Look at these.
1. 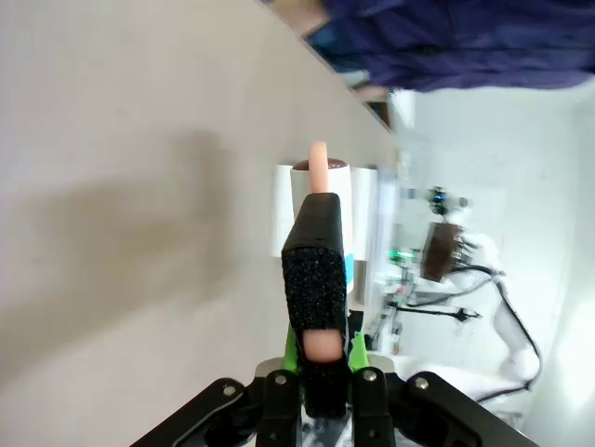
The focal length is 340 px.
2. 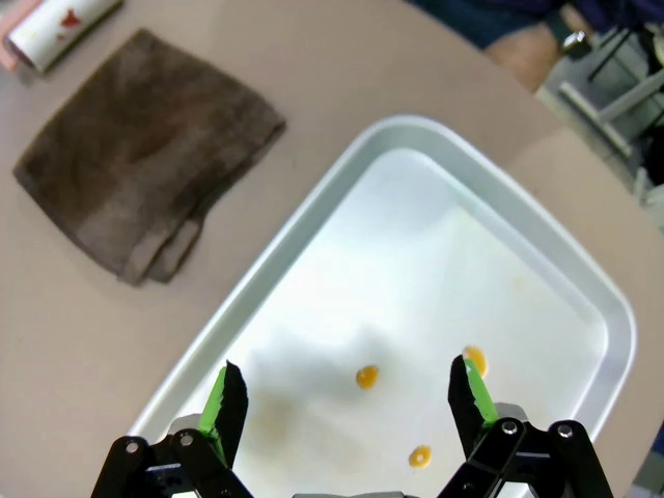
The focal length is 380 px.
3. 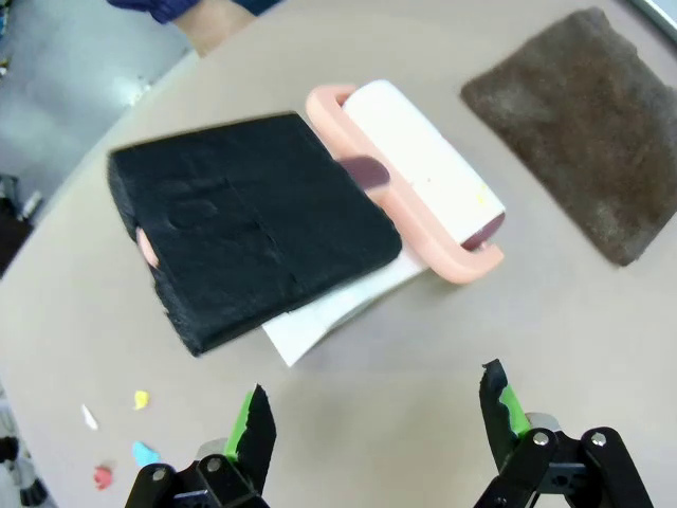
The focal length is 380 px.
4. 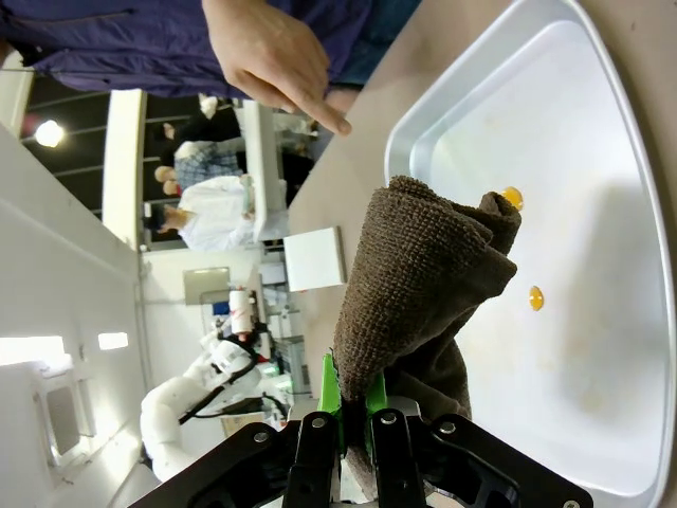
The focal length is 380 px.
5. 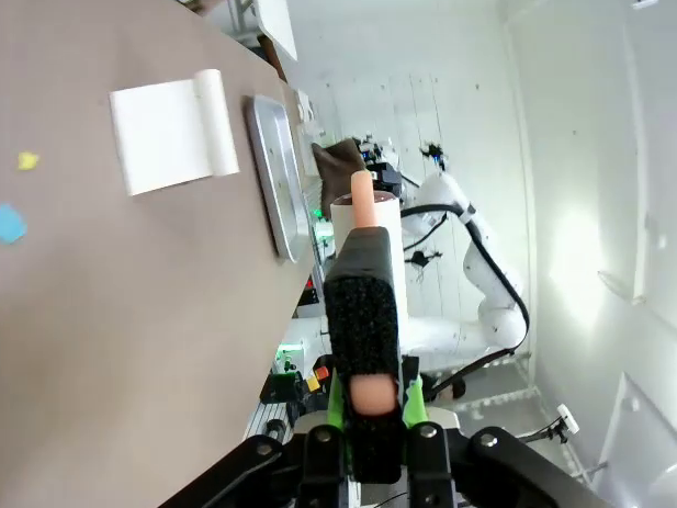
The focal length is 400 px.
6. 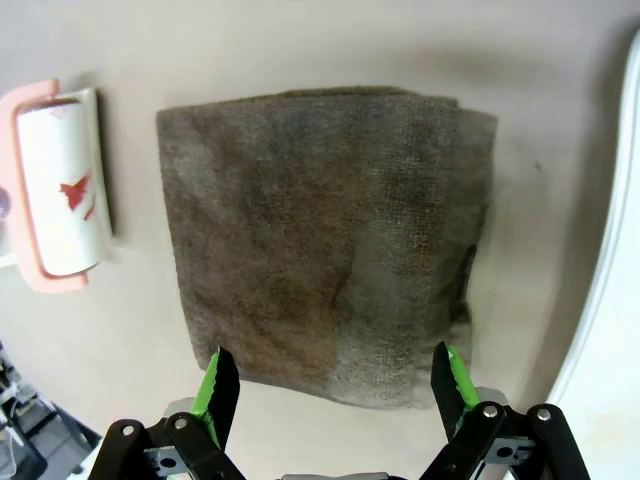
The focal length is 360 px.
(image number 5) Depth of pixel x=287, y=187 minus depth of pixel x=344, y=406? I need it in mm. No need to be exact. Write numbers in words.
Nine hundred thirteen millimetres
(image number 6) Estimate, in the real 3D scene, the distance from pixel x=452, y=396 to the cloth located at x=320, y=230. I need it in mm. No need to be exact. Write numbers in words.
Ninety-three millimetres
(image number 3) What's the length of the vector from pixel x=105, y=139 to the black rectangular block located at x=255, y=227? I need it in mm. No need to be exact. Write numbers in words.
Two hundred eighty-three millimetres
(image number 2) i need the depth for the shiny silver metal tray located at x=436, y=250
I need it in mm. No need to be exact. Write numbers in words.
Two hundred fifty-nine millimetres
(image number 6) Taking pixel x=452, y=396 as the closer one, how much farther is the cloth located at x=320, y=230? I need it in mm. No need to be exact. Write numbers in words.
Sixty-four millimetres
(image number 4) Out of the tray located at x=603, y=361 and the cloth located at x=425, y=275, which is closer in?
The cloth
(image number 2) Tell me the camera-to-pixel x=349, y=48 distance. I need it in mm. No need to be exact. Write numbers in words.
Two hundred eighty-two millimetres
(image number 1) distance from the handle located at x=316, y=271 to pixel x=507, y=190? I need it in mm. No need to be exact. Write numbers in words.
Four thousand one hundred twenty millimetres
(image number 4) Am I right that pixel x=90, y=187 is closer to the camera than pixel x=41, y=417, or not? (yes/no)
No
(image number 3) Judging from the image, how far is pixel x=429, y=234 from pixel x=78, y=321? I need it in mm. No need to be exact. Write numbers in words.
Two hundred ninety-five millimetres
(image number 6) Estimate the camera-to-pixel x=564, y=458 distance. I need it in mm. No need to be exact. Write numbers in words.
Sixty-two millimetres
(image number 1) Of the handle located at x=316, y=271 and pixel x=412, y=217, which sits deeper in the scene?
Pixel x=412, y=217
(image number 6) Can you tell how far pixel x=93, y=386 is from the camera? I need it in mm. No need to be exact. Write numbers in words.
Three hundred forty-two millimetres
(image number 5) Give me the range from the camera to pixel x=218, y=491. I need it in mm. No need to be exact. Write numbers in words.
Seventy-six millimetres
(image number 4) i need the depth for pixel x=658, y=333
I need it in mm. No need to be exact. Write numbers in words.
One hundred sixty millimetres
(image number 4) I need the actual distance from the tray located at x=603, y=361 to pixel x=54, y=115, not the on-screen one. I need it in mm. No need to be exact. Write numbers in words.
Six thousand four hundred eighty-eight millimetres
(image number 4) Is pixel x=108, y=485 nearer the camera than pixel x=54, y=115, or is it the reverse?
Pixel x=108, y=485
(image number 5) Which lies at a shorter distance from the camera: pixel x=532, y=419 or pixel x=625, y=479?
Pixel x=625, y=479
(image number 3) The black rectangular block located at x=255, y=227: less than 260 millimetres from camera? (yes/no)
Yes
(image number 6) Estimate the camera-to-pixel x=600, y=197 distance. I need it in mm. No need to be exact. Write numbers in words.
One hundred twenty-seven millimetres
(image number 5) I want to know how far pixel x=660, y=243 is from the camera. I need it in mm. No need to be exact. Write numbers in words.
One thousand eight hundred twenty-three millimetres
